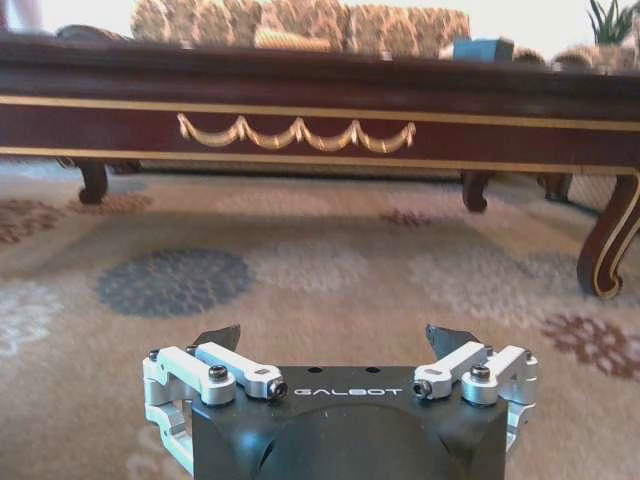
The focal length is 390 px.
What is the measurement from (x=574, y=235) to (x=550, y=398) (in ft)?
3.23

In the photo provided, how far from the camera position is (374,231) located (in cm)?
134.2

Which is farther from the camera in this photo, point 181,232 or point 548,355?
point 181,232

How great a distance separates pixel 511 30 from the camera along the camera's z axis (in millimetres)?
2670

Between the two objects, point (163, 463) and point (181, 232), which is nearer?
point (163, 463)

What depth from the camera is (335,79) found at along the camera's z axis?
28.46 inches

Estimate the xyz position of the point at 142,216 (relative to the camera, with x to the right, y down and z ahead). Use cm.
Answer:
(-61.0, -9.5, 138.5)

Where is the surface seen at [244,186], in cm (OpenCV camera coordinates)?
(-33.4, -26.9, 186.3)

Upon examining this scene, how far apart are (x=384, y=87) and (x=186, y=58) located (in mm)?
362

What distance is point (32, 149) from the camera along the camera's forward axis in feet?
2.44

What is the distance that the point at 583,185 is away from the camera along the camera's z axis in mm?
1663

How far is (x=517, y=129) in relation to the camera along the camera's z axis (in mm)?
791

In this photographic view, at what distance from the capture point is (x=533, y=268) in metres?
1.11

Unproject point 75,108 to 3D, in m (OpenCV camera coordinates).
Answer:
(-0.442, -0.249, 0.718)

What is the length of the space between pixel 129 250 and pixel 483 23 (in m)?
2.75

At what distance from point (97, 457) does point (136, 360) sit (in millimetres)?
195

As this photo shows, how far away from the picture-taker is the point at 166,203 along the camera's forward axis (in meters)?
1.54

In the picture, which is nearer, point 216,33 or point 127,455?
point 127,455

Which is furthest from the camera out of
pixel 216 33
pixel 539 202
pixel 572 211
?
pixel 216 33

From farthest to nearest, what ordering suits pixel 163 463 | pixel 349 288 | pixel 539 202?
pixel 539 202 > pixel 349 288 > pixel 163 463

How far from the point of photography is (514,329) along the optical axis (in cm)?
81.5

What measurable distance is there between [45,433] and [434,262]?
94.7 centimetres

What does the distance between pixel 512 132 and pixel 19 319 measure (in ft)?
3.48
